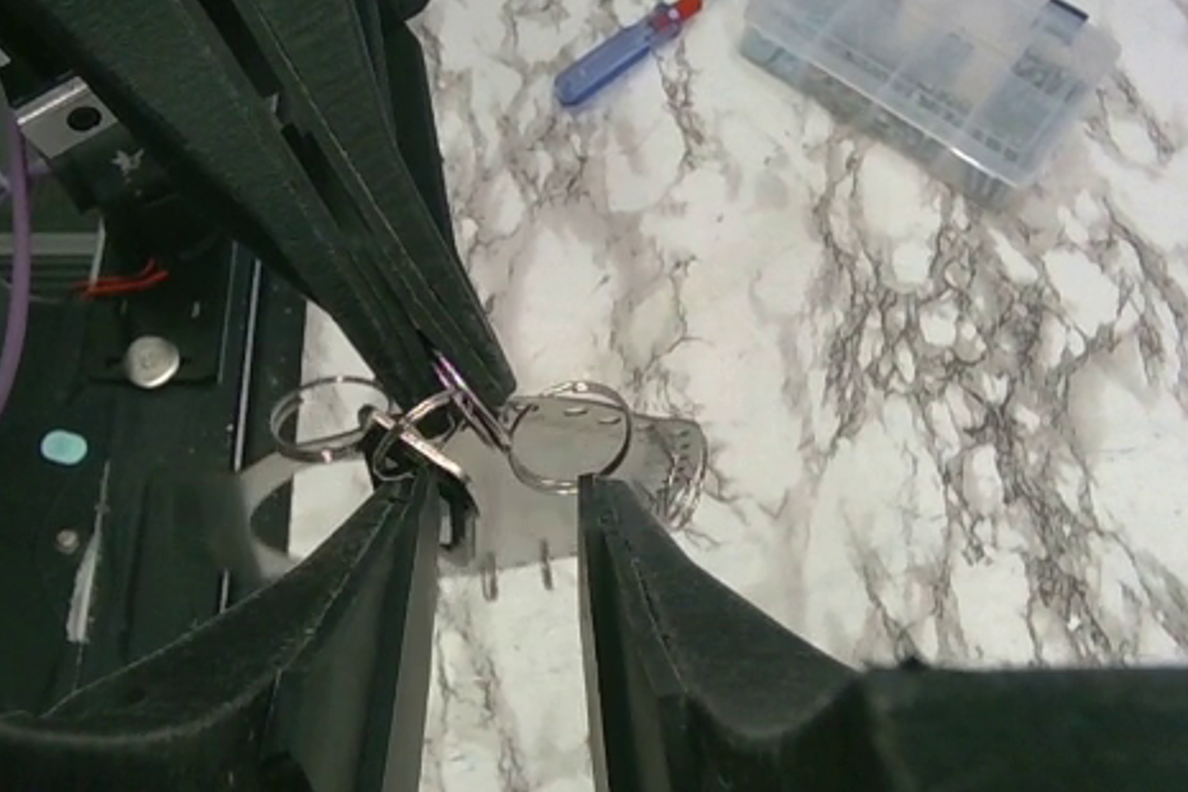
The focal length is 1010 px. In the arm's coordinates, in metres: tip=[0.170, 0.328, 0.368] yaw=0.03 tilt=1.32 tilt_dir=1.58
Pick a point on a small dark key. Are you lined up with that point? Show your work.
Small dark key: at (404, 445)
Going straight down, the gripper lands at: (476, 740)
Gap right in the image: about -0.015 m
Gap up in the image: about 0.009 m
Image right, in the arm's axes = (cos(yaw), sin(yaw)) = (cos(0.03), sin(0.03)) = (1.000, 0.030)
Image up, in the arm's axes = (-sin(yaw), cos(yaw)) = (-0.030, 1.000)
Move = gap right * image right + gap up * image up = -0.015 * (1.000, 0.030) + 0.009 * (-0.030, 1.000) = (-0.015, 0.009) m
New position = tip + move = (0.170, 0.328) + (-0.015, 0.009) = (0.155, 0.337) m
Length of the move = sqrt((-0.015)^2 + 0.009^2) = 0.017 m
Lined up (within 0.02 m)? 0.017 < 0.02, so yes
